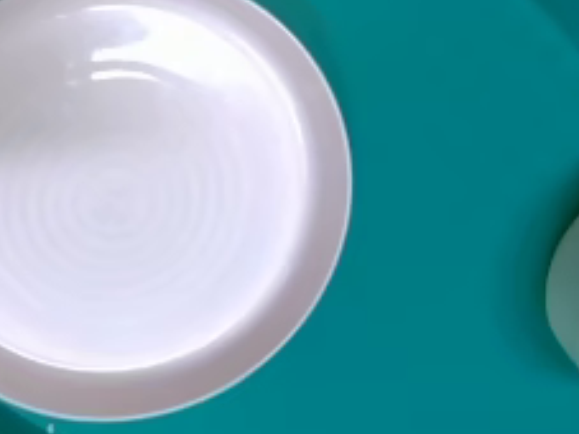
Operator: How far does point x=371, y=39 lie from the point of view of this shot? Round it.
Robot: ~35 cm.
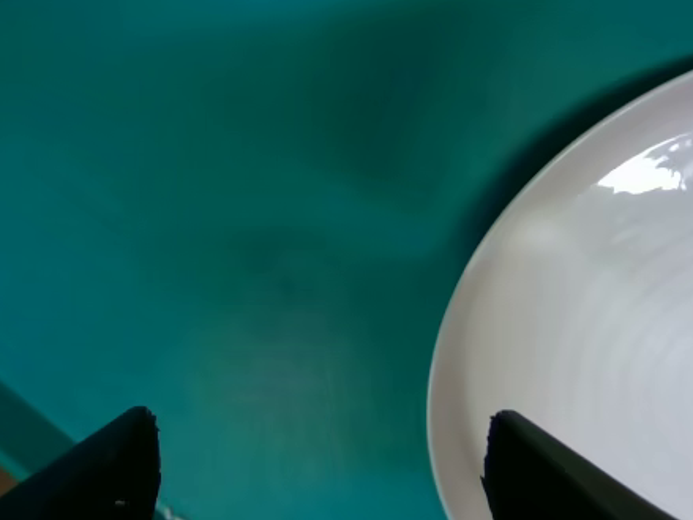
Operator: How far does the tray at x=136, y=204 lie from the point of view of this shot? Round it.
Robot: ~16 cm.
